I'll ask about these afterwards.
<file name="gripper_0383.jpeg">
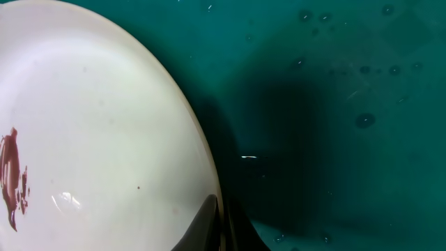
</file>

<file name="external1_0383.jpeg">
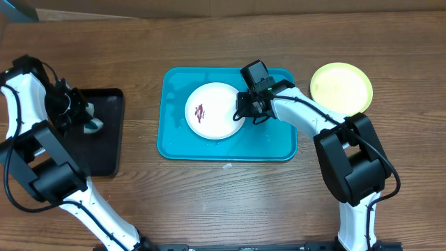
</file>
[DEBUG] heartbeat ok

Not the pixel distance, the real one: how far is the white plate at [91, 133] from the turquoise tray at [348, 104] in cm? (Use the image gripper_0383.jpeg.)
A straight line from the white plate at [91, 133] to the turquoise tray at [348, 104] would be 12.5 cm long.
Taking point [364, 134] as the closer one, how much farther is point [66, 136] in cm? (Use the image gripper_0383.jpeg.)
Compared with point [364, 134], point [66, 136] is farther from the lens by 4.3 cm.
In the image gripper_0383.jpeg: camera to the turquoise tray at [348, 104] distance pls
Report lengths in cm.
The turquoise tray at [348, 104] lies at roughly 8.5 cm from the camera.
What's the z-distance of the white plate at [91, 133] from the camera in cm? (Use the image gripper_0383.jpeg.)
The estimated depth of the white plate at [91, 133] from the camera is 12.2 cm.
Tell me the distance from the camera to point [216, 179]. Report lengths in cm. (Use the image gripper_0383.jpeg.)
The camera depth at point [216, 179] is 10.1 cm.
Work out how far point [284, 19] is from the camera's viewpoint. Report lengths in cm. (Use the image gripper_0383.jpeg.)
The image puts point [284, 19] at a depth of 8.8 cm.
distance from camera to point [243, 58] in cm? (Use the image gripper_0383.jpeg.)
The camera sees point [243, 58] at a depth of 9.4 cm.
